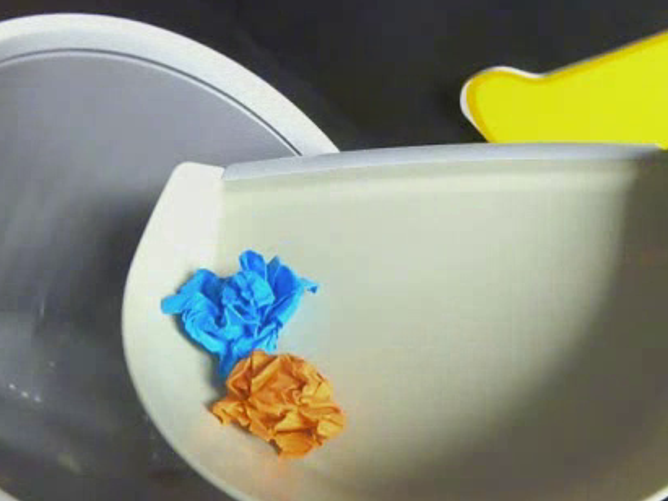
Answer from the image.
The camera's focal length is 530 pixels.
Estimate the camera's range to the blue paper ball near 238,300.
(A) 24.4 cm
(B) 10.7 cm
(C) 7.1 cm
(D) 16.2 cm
D
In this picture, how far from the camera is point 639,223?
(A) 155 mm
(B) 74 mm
A
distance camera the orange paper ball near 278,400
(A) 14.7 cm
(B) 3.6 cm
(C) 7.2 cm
A
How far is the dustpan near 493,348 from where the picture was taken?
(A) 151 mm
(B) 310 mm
A
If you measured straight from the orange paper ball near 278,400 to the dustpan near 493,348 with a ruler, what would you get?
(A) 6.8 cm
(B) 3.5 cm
A
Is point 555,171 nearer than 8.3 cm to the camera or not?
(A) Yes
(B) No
B
